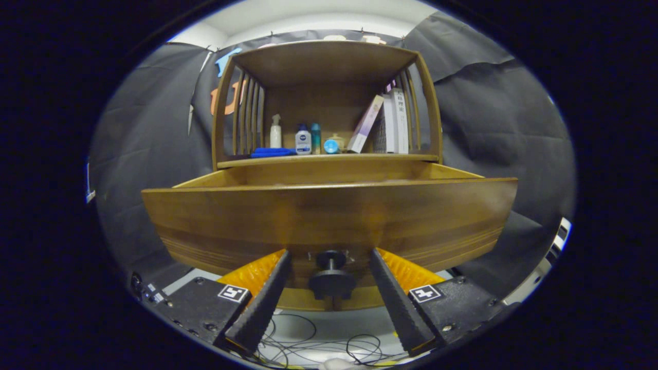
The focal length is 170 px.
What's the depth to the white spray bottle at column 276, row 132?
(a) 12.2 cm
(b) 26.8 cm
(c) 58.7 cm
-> c
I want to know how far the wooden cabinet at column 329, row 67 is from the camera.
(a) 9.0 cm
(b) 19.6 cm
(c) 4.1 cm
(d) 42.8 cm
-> d
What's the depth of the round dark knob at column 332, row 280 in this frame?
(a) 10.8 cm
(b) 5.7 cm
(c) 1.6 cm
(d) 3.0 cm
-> a
